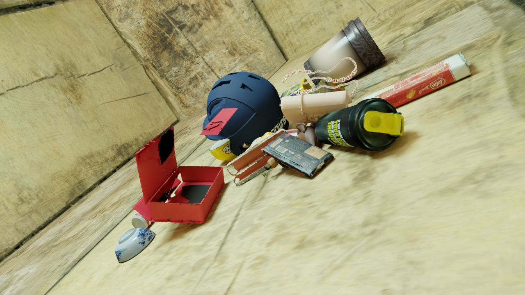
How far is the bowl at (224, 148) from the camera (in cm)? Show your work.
Opposite edges: (219, 140), (228, 161)
Actual span ≈ 7.6 cm
Span in the image = √((228 − 219)² + (161 − 140)²) = 23 px
Focal length ≈ 380 px
Distance = focal length × actual span ÷ span in the image = 380 × 7.6 ÷ 23 = 125.6 cm
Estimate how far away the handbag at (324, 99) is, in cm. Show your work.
Opposite edges: (281, 102), (358, 82)
Actual span ≈ 19.4 cm
Span in the image = √((358 − 281)² + (102 − 82)²) = 80 px
Distance = focal length × actual span ÷ span in the image = 380 × 19.4 ÷ 80 = 92.1 cm
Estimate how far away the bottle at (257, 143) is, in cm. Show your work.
Opposite edges: (238, 156), (273, 133)
Actual span ≈ 11.1 cm
Span in the image = √((273 − 238)² + (156 − 133)²) = 42 px
Distance = focal length × actual span ÷ span in the image = 380 × 11.1 ÷ 42 = 100.4 cm
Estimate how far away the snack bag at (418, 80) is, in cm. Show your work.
Opposite edges: (364, 99), (463, 55)
Actual span ≈ 23.5 cm
Span in the image = √((463 − 364)² + (99 − 55)²) = 108 px
Distance = focal length × actual span ÷ span in the image = 380 × 23.5 ÷ 108 = 82.7 cm
